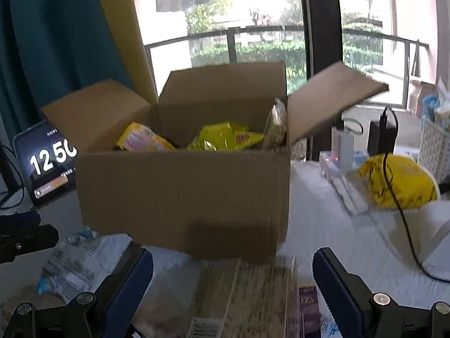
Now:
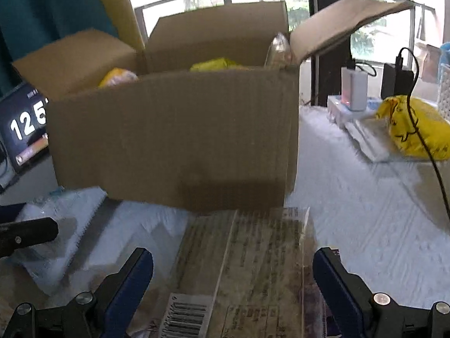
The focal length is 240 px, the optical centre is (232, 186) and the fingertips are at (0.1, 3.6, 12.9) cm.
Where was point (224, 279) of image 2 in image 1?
[231, 307]
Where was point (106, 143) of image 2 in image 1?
[132, 198]
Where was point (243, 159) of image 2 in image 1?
[245, 219]
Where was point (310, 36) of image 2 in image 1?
[304, 114]
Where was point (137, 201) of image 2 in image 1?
[157, 245]
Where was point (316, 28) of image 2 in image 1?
[309, 103]
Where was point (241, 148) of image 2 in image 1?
[244, 211]
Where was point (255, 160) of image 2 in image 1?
[253, 220]
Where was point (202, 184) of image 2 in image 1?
[210, 236]
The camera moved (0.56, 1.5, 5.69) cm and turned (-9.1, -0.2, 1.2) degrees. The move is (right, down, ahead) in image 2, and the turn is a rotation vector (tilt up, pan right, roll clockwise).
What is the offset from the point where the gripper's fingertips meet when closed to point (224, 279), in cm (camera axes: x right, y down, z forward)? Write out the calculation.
Match in image 1: (231, 307)
Lens distortion: too large to triangulate
Depth ≈ 11.6 cm
Right of the camera ≈ -0.4 cm
Down from the camera ≈ 4.8 cm
Offset = (right, down, depth) − fingertips = (-0.4, 4.8, 11.6) − (0.1, 3.6, 12.9) = (-0.5, 1.2, -1.3) cm
Between the fingers? yes
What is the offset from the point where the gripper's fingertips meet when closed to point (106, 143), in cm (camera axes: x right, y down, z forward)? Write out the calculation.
Match in image 1: (132, 198)
Lens distortion: too large to triangulate
Depth ≈ 19.5 cm
Right of the camera ≈ -11.5 cm
Down from the camera ≈ -3.9 cm
Offset = (right, down, depth) − fingertips = (-11.5, -3.9, 19.5) − (0.1, 3.6, 12.9) = (-11.6, -7.5, 6.6) cm
Between the fingers? no
